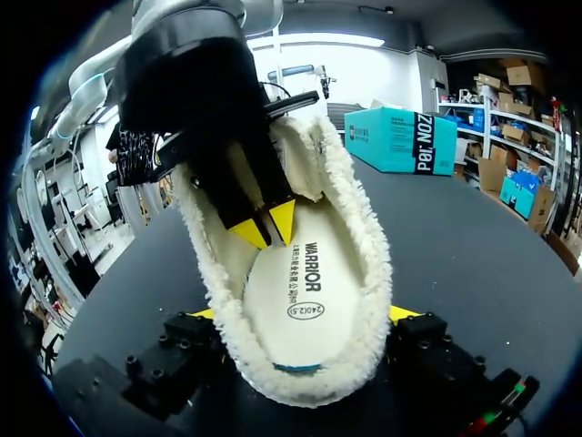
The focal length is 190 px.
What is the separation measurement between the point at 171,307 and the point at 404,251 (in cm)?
20.1

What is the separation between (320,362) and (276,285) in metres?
0.05

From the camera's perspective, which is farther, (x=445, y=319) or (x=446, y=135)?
(x=446, y=135)

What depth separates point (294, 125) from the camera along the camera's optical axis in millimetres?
112

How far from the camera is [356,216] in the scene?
85mm

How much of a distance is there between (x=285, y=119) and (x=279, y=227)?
7.6 centimetres

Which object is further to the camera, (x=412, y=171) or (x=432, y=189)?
(x=412, y=171)

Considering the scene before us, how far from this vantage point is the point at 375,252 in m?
0.07

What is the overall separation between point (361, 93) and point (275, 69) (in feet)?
6.95

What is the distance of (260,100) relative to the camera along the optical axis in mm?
92

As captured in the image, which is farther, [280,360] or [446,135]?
[446,135]

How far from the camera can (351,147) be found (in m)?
0.57

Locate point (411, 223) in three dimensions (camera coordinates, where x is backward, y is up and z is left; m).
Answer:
(-0.193, 0.011, -0.123)

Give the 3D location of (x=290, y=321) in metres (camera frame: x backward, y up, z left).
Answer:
(-0.076, -0.038, 0.006)

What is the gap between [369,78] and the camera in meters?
2.39

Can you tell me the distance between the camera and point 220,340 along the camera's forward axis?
69mm

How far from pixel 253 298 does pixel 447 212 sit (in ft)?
0.86

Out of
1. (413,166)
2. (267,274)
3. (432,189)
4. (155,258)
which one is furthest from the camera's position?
(413,166)

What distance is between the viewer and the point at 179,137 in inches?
3.45

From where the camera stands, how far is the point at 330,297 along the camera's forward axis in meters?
0.09

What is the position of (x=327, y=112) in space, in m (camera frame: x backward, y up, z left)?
(-2.606, 1.925, -0.388)

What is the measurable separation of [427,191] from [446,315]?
0.26 meters

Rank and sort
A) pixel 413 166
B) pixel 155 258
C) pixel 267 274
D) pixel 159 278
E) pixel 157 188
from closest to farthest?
pixel 267 274 < pixel 159 278 < pixel 155 258 < pixel 413 166 < pixel 157 188
